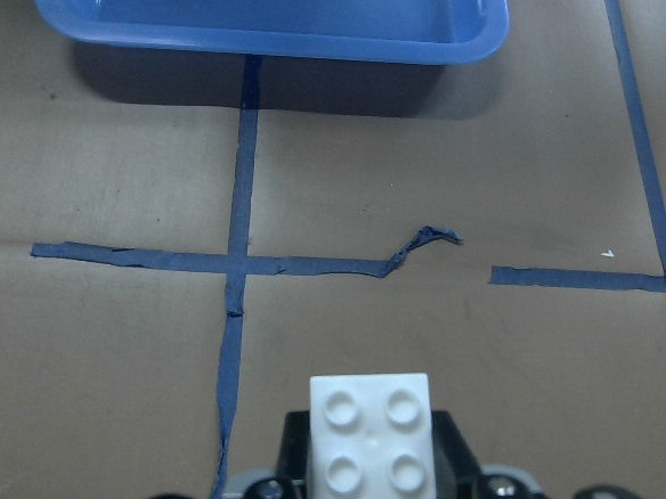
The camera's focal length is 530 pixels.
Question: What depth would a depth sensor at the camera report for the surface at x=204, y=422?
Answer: Estimated at 24.4cm.

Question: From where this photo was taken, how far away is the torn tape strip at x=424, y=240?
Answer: The camera is 28.8cm from the torn tape strip at x=424, y=240.

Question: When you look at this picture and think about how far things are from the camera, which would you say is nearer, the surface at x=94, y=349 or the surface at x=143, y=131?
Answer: the surface at x=94, y=349

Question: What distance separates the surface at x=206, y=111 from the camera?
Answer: Somewhere near 30.4cm.

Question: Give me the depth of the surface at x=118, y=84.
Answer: Looks like 30.4cm.

